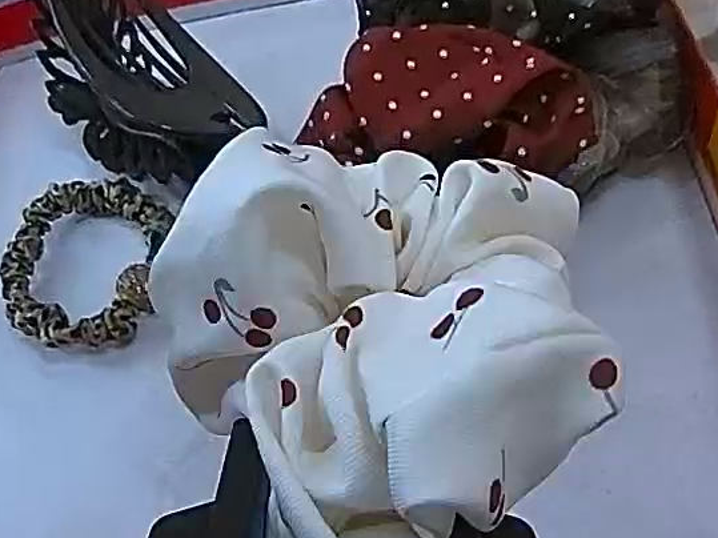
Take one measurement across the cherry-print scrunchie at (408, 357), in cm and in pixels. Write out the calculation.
True span ≈ 4.3 cm
Edges: (255, 433), (610, 341)
Span in pixels = √((610 - 255)² + (433 - 341)²) = 367 px
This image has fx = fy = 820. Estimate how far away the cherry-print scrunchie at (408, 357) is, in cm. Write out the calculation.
Depth = focal length × true span / span in pixels = 820 × 4.3 / 367 = 9.6 cm
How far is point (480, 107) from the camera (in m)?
0.17
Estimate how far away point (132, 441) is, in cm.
19.7
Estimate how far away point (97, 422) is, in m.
0.20
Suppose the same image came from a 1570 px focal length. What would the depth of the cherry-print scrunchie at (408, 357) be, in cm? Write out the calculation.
Depth = focal length × true span / span in pixels = 1570 × 4.3 / 367 = 18.4 cm
